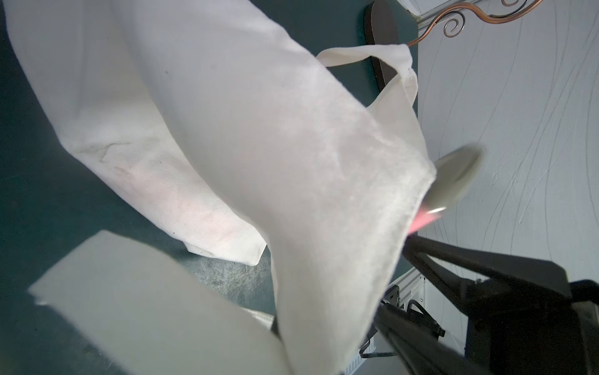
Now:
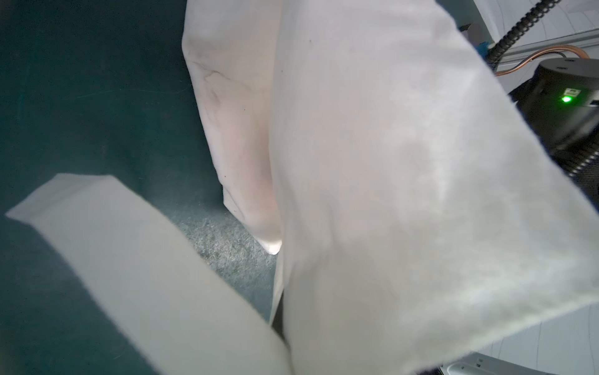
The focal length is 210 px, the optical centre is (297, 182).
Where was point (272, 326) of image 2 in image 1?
on the gripper
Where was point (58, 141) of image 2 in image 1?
out of view
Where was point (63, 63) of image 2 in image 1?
out of view
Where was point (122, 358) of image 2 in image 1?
out of view
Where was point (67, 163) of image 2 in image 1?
out of view
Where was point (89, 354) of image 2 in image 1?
out of view
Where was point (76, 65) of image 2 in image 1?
out of view
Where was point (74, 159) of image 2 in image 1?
out of view
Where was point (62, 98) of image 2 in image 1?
out of view
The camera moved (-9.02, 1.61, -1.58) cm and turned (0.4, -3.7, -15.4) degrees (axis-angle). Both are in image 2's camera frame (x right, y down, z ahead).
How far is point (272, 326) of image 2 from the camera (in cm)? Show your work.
In image 1: it moves with the camera, so can't triangulate
Estimated depth ≈ 7.6 cm
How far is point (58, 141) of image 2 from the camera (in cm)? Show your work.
In image 1: out of view, so can't triangulate
Estimated depth ≈ 16.3 cm
